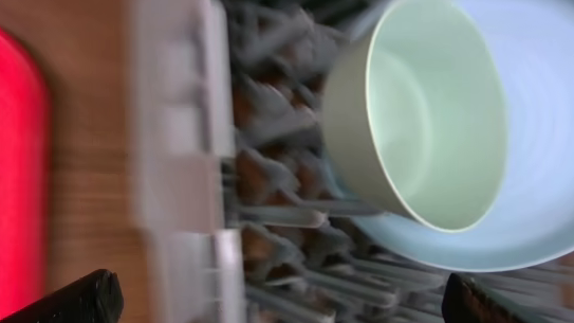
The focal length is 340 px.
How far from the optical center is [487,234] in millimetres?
206

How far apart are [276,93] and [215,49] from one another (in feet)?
0.351

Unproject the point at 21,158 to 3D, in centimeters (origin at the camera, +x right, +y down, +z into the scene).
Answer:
(-13.5, -0.2, 17.0)

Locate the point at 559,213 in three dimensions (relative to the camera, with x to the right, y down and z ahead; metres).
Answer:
(0.147, 0.028, 0.187)

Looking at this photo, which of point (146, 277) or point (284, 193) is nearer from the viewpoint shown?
point (146, 277)

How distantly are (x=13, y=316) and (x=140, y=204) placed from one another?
14.5 cm

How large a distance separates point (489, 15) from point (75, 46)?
0.818 ft

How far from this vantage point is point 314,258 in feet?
0.875

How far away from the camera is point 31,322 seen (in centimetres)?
6.2

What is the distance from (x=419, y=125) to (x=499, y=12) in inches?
3.18

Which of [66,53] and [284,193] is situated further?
[284,193]

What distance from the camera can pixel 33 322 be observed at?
62 millimetres

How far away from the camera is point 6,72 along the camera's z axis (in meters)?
0.166

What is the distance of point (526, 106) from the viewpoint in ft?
0.674

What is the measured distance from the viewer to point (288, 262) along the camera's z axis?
0.843 feet

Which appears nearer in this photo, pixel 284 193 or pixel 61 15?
pixel 61 15

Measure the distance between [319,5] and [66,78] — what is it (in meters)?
0.185

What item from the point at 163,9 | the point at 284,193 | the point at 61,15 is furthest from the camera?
the point at 284,193

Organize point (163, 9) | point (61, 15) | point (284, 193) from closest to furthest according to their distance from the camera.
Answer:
point (163, 9) → point (61, 15) → point (284, 193)

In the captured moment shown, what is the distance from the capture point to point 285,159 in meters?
0.253

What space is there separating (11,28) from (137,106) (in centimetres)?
7.4

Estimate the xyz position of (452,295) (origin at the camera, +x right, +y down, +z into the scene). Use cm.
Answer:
(4.4, 3.6, 9.1)

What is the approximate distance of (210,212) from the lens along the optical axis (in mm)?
134
